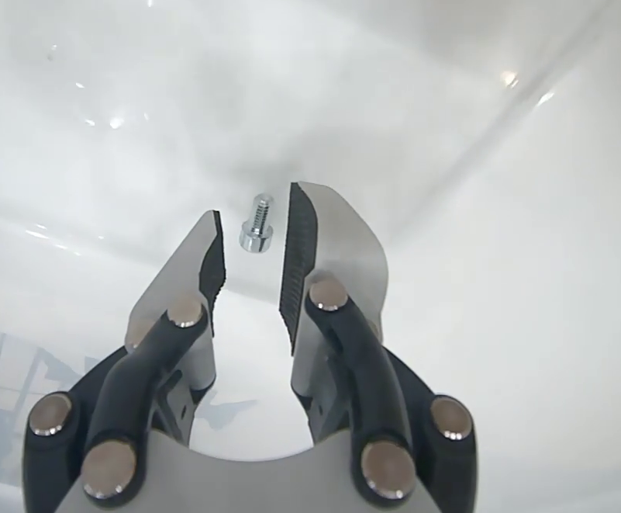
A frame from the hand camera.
(1) Along the viewing direction, how far away is the point at <147, 466> (cm)?
Solution: 6.3 cm
(2) Is a small bolt in the frame? Answer yes or no.
Solution: Yes
